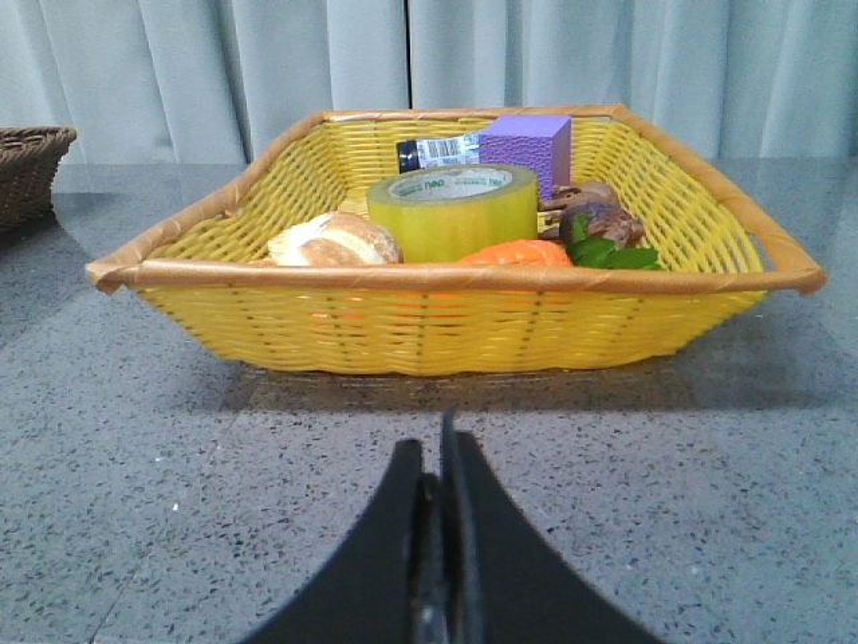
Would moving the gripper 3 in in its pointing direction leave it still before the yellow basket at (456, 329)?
Yes.
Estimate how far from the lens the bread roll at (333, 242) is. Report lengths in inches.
~13.3 in.
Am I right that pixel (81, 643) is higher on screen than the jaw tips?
No.
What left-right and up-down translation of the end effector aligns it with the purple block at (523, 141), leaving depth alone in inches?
Right by 2.7 in; up by 0.5 in.
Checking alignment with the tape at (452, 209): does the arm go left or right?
Right.
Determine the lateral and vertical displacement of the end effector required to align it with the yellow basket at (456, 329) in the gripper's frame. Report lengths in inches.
Right by 0.4 in; down by 1.4 in.
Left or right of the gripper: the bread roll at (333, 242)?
Left.
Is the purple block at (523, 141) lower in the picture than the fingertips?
No.
